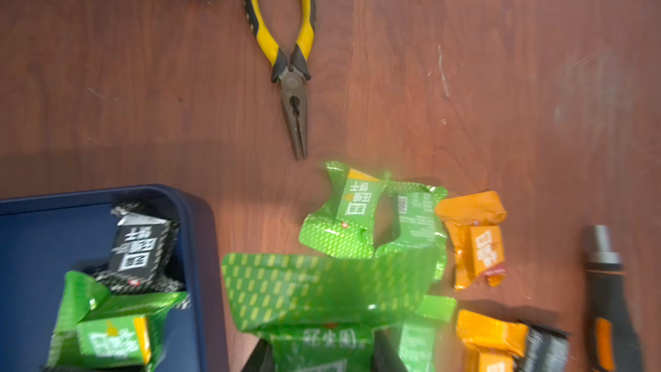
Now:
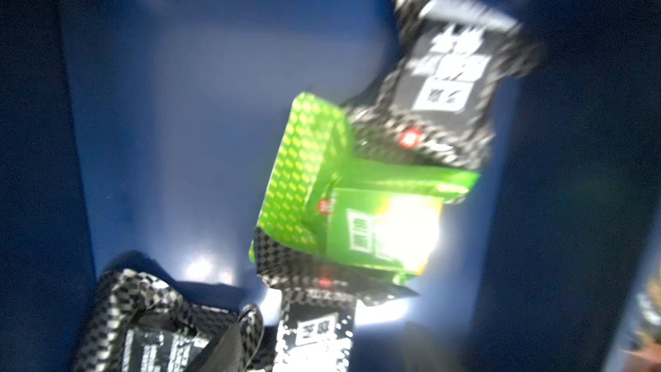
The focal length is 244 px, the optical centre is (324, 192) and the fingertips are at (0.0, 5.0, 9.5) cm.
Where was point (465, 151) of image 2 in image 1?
[158, 284]
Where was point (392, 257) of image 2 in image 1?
[126, 356]
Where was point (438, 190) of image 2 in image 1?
[152, 307]
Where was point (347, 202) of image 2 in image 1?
[88, 329]
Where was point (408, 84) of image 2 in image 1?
[115, 259]
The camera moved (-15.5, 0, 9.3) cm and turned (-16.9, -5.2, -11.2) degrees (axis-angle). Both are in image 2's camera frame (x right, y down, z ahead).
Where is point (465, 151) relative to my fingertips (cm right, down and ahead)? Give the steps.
Same point in image 1: (158, 284)
Lens distortion: small
With the camera's turn undone = (158, 284) rotated by (16.9, 5.2, 11.2) degrees = (188, 178)
Disparity in x = 188 - 465 = -277 px
Pixels from centre = 188 - 324 = -136 px
Depth = (focal length × move right - pixels from centre × move ahead) / disparity = (244 × (-15.5) - (-136) × 9.3) / (-277) = (-3782 - (-1264.8)) / (-277) = -2517.2 / (-277) = 9.1 cm
Right of the camera = (x - centre x) × depth / focal length = (465 - 324) × 9.1 / 244 = 5.3 cm
Down from the camera = (y - centre y) × depth / focal length = (151 - 192) × 9.1 / 244 = -1.5 cm
From the fingertips = (right, down, depth) - fingertips = (5.3, -1.5, 9.1) - (0.0, 5.0, 9.5) = (5.3, -6.5, -0.4) cm
If I closed now, would that point be between the fingertips? no
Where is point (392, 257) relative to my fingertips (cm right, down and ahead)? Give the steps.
Same point in image 1: (126, 356)
Lens distortion: small
With the camera's turn undone = (126, 356) rotated by (16.9, 5.2, 11.2) degrees = (163, 230)
Disparity in x = 163 - 392 = -229 px
Pixels from centre = 163 - 324 = -161 px
Depth = (focal length × move right - pixels from centre × move ahead) / disparity = (244 × (-15.5) - (-161) × 9.3) / (-229) = (-3782 - (-1497.3)) / (-229) = -2284.7 / (-229) = 10.0 cm
Right of the camera ≈ 2.8 cm
Down from the camera ≈ 2.5 cm
From the fingertips = (right, down, depth) - fingertips = (2.8, 2.5, 10.0) - (0.0, 5.0, 9.5) = (2.8, -2.5, 0.5) cm
If I closed now, would that point be between the fingertips? no
